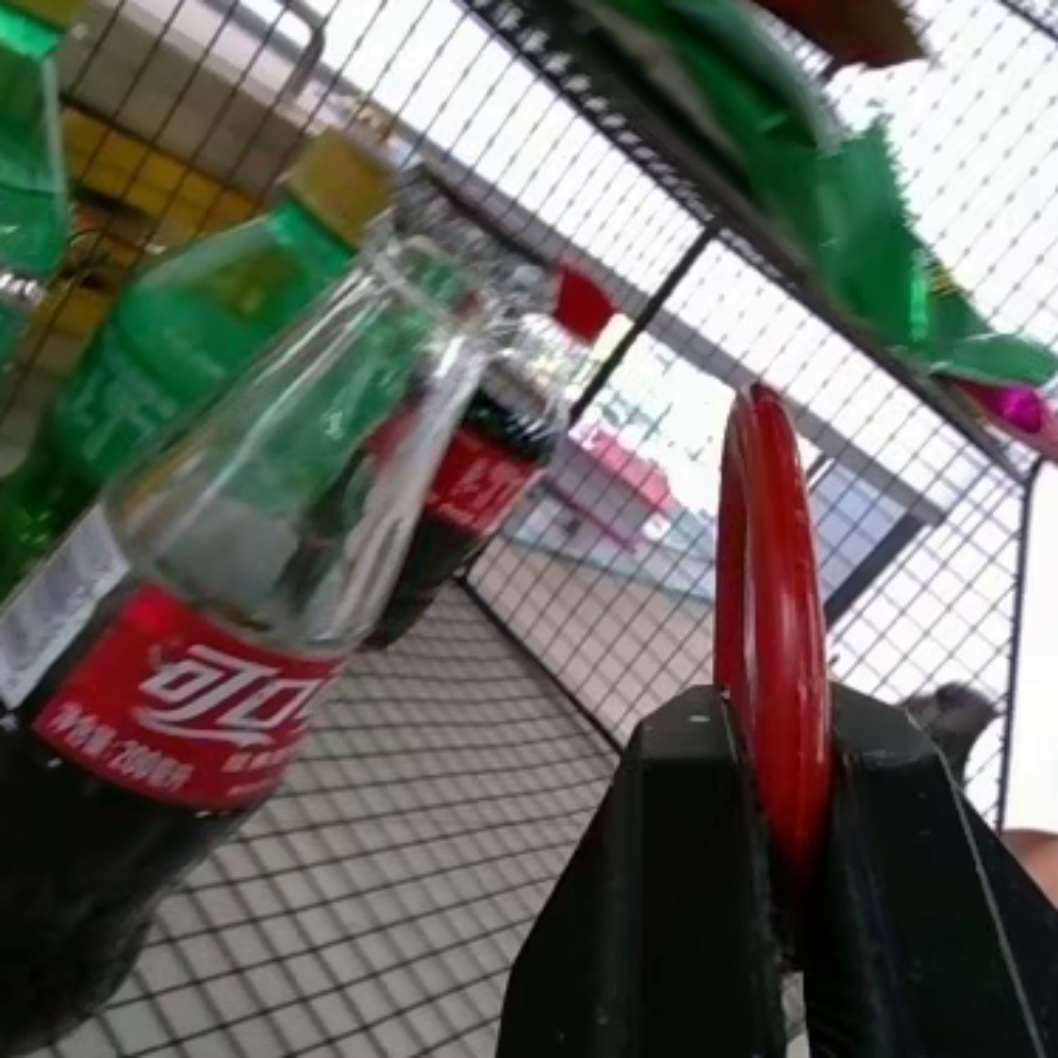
the red label near (x=179, y=711) width (real) - 3.7 centimetres
